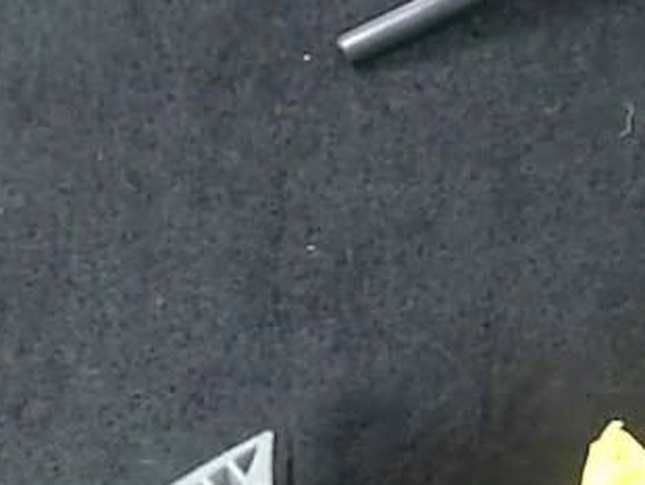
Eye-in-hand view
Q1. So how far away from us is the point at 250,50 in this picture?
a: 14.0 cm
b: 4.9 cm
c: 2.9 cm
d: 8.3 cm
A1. a: 14.0 cm

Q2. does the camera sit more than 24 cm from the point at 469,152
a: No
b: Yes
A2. a: No

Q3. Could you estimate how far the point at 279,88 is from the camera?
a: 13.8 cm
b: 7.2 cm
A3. a: 13.8 cm

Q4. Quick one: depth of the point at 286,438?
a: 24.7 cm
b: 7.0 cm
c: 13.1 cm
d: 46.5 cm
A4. c: 13.1 cm

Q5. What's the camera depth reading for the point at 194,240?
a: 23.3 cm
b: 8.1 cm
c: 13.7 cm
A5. c: 13.7 cm

